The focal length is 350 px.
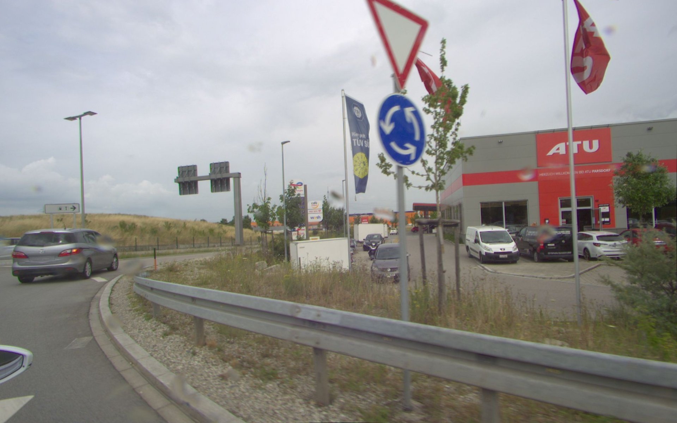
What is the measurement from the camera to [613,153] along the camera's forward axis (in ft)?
91.5

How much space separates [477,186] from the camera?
98.4 ft

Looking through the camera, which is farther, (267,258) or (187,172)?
(187,172)

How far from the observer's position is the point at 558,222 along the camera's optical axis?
2866 centimetres

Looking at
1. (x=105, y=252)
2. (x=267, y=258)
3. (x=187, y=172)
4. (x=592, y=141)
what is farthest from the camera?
(x=187, y=172)

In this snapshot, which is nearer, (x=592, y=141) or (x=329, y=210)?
(x=592, y=141)

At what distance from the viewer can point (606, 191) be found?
28.0 meters

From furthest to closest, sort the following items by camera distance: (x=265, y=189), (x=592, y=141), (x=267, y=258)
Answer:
(x=592, y=141), (x=265, y=189), (x=267, y=258)

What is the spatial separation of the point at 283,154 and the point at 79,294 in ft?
55.0

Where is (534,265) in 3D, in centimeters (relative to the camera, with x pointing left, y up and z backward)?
(-984, -231, -1747)

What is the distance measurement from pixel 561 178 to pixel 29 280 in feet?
110

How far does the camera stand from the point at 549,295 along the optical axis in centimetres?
1182

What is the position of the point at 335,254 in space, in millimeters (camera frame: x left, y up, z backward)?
(138, -1612, -15871)

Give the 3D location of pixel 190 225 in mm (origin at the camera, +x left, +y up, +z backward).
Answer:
(27466, -1244, -63995)

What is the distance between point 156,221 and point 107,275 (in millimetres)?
50371

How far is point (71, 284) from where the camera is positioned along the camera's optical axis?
9949 mm

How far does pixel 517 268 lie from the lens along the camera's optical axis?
16967 mm

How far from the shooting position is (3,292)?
8.77m

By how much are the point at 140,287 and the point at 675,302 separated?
10240 millimetres

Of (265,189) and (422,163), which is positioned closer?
(422,163)

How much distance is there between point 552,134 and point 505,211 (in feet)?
23.3

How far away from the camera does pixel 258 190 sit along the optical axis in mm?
21275

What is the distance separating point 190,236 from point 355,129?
191 ft
